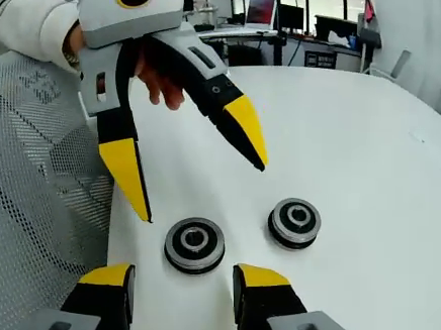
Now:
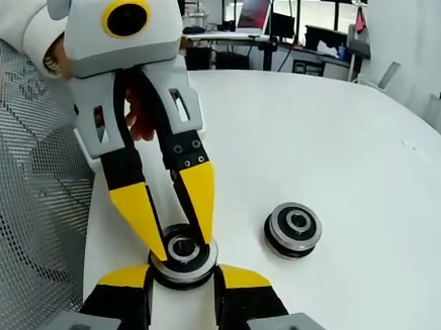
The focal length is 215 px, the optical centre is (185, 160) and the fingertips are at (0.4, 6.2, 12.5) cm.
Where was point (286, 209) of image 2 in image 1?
[288, 204]
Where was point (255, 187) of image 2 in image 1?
[260, 183]
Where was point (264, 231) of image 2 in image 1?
[267, 225]
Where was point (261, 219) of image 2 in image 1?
[265, 213]
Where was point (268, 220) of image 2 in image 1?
[271, 214]
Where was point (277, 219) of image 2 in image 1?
[279, 214]
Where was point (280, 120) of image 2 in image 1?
[288, 116]
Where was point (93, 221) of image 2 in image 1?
[114, 217]
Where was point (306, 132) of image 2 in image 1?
[313, 127]
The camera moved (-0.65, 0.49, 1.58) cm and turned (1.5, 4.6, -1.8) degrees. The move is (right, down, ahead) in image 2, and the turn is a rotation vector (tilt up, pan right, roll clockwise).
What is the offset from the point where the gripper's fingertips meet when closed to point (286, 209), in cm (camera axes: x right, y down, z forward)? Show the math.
In image 1: (288, 204)
Lens distortion: large, but it has little effect on this depth
Corrected for the turn = (288, 204) rotated by (-1.5, -4.6, 1.8) degrees = (267, 211)
Shift in x = 267 - 286 = -19 px
Pixels from centre = 267 - 185 = 82 px
Depth = (focal length · move right - pixels from centre · move ahead) / shift = (215 · (-0.65) - 82 · 1.58) / (-19) = (-139.75 - 129.56) / (-19) = -269.31 / (-19) = 14.2 cm
Right of the camera ≈ 7.4 cm
Down from the camera ≈ 3.6 cm
From the fingertips = (right, down, depth) - fingertips = (7.4, 3.6, 14.2) - (0.4, 6.2, 12.5) = (7.0, -2.6, 1.7) cm
Is that point where the fingertips would close? no
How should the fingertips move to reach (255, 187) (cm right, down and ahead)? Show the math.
In image 1: (260, 183)
Lens distortion: too large to triangulate
Depth by eye ≈ 18.6 cm
Right of the camera ≈ 6.4 cm
Down from the camera ≈ 2.4 cm
From the fingertips = (right, down, depth) - fingertips = (6.4, 2.4, 18.6) - (0.4, 6.2, 12.5) = (6.0, -3.8, 6.1) cm
Is that point where the fingertips would close? no
